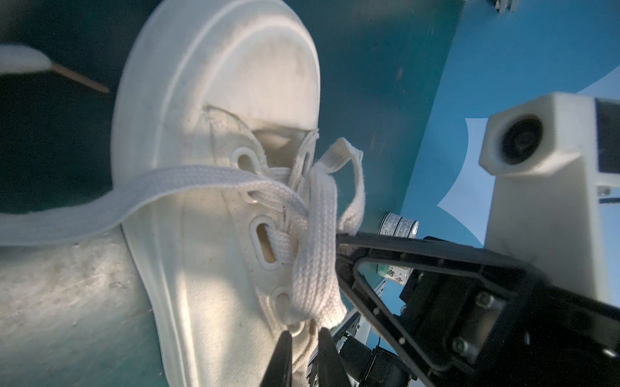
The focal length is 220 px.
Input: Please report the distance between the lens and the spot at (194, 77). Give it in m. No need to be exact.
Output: 0.08
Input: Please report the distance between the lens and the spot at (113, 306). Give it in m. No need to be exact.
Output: 0.11
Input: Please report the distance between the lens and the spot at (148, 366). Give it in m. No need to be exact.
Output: 0.14
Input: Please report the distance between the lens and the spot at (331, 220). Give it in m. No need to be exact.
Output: 0.09
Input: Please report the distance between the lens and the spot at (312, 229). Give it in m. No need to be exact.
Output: 0.09
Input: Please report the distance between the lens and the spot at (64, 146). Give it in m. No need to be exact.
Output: 0.08
